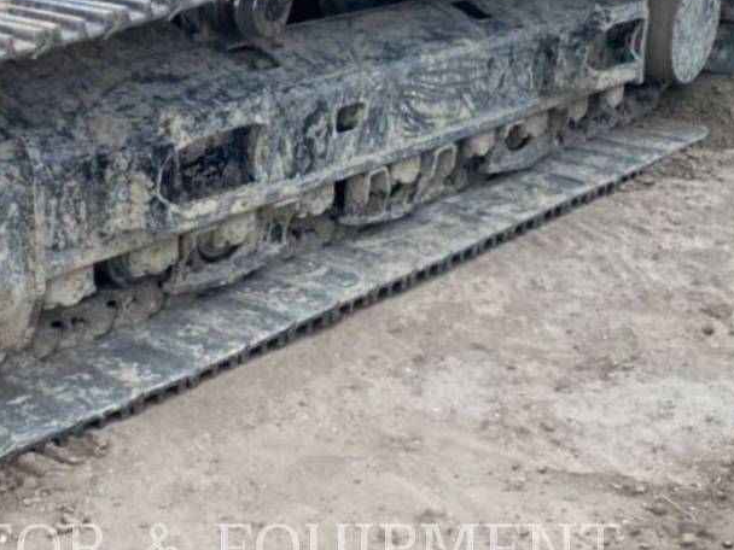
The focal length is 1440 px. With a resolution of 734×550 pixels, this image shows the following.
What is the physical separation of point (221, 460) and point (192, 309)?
88 cm

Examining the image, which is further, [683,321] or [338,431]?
[683,321]

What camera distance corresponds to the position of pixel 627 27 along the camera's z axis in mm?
6976

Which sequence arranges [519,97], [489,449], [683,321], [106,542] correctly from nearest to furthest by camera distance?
[106,542] < [489,449] < [683,321] < [519,97]

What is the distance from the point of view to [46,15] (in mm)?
3606

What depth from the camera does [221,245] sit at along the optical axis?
484cm

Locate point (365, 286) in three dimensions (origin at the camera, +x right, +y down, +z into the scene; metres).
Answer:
(-0.01, 0.04, 4.99)

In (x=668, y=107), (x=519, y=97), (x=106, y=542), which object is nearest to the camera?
(x=106, y=542)

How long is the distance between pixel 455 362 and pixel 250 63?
1228 millimetres

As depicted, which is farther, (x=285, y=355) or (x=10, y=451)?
(x=285, y=355)

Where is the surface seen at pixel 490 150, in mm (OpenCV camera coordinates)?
(518, -533, 6264)

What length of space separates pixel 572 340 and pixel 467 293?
46 centimetres

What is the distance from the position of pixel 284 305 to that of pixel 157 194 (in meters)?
0.63

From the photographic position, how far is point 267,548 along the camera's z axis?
11.6 feet

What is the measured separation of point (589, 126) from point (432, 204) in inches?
57.8

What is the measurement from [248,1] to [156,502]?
73.8 inches

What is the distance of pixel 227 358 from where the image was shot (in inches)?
173

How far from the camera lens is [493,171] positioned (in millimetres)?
6299

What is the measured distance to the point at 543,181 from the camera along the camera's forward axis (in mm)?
6353

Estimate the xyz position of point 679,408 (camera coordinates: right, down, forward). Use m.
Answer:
(0.93, 0.40, 4.52)

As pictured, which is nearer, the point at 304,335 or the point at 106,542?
the point at 106,542

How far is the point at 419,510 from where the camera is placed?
3768 mm

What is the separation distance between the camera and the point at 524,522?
3769 mm
